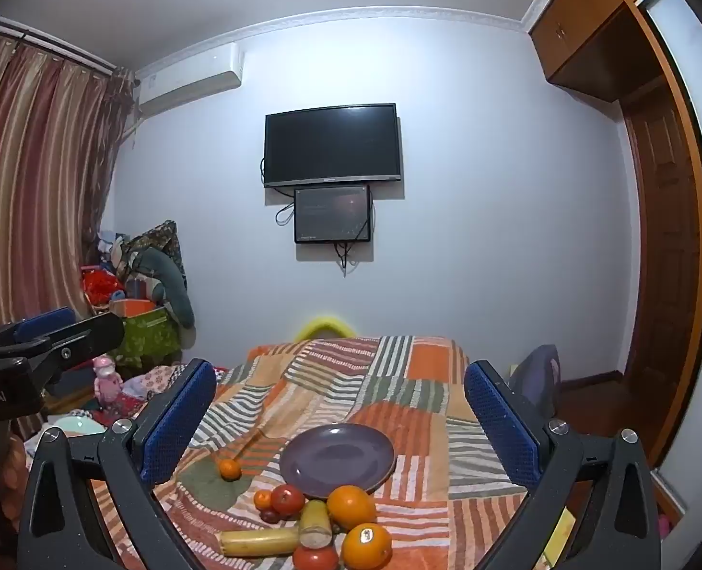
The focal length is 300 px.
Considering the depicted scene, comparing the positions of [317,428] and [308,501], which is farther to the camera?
[317,428]

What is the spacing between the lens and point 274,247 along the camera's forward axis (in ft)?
5.177

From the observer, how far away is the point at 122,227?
1.670 meters

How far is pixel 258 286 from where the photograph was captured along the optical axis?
63.68 inches

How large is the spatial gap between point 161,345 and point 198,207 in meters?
0.866

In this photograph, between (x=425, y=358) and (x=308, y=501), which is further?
(x=425, y=358)

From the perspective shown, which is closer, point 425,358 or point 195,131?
point 425,358

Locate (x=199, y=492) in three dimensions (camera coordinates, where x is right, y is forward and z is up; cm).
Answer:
(-22.6, 32.4, -31.8)

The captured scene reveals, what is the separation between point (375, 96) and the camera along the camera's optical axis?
55.24 inches

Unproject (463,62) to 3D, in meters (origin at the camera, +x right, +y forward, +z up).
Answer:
(0.688, 1.304, 1.321)

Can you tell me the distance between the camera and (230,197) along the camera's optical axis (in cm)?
156.6

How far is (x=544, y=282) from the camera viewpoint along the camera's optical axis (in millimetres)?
1434

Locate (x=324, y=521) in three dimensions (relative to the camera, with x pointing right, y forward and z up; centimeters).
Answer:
(-2.6, 25.5, -26.6)

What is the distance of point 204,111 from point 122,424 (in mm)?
2046

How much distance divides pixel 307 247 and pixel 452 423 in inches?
47.10

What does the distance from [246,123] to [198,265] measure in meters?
0.912

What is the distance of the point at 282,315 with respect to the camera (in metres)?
1.624

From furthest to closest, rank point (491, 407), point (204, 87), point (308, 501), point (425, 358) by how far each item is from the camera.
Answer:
point (204, 87) > point (425, 358) > point (308, 501) > point (491, 407)

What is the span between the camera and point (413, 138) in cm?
141.8

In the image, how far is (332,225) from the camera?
1.449 metres

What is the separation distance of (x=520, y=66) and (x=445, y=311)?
1634 mm

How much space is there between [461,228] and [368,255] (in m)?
0.510

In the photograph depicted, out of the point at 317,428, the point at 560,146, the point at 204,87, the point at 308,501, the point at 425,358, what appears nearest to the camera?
the point at 308,501
